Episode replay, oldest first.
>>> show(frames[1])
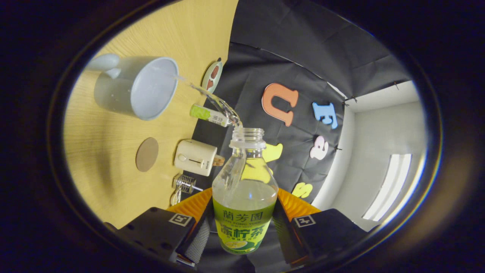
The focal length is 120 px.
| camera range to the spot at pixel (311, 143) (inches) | 36.7 |
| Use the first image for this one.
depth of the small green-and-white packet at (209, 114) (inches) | 19.0 |
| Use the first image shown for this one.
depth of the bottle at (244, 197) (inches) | 3.6 |
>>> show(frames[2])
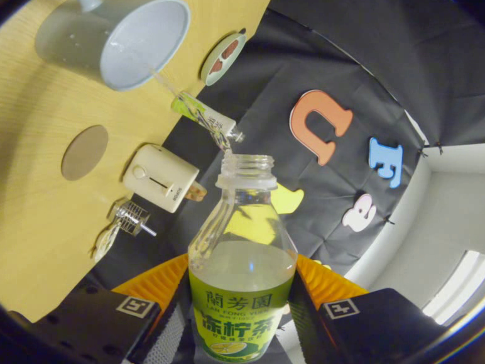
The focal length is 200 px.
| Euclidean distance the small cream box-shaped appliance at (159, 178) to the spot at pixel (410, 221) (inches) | 62.2 |
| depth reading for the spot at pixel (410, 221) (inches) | 41.8 |
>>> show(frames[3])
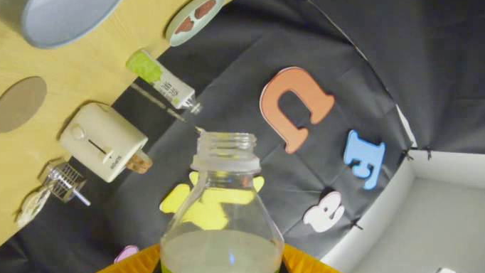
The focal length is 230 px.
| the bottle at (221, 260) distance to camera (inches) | 3.3 |
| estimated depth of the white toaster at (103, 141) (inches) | 16.2 |
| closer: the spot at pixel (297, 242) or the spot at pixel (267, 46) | spot at pixel (267, 46) |
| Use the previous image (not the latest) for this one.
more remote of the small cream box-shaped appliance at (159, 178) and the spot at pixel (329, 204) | spot at pixel (329, 204) |
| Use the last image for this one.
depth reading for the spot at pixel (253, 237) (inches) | 3.7 |
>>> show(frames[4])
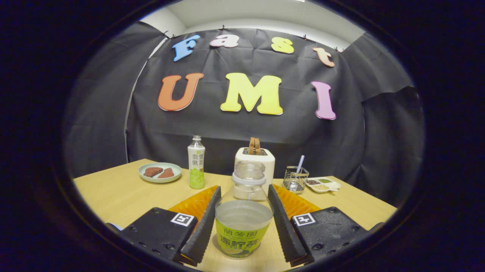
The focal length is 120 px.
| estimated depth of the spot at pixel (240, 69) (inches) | 25.0 |
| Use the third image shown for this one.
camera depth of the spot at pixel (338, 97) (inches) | 35.9 |
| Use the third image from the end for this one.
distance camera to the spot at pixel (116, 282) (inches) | 31.8 |
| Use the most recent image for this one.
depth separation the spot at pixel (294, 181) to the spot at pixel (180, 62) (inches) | 8.3 |
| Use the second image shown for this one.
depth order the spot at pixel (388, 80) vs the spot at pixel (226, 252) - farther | spot at pixel (388, 80) |
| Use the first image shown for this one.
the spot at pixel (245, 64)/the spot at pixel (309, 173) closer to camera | spot at pixel (245, 64) |
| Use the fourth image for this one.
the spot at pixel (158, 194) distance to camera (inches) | 11.1 |
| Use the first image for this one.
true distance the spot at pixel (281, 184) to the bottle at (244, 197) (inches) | 37.9 |
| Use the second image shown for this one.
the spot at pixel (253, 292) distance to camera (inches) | 3.5 |
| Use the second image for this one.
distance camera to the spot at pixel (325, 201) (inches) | 35.6 |
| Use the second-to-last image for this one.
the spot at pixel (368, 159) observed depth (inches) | 41.8 |
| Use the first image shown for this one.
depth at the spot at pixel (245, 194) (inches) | 3.6 |
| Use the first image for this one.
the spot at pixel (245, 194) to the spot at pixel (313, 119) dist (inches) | 40.5 |
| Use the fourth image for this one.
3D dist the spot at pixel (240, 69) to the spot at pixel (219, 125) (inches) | 16.7 |
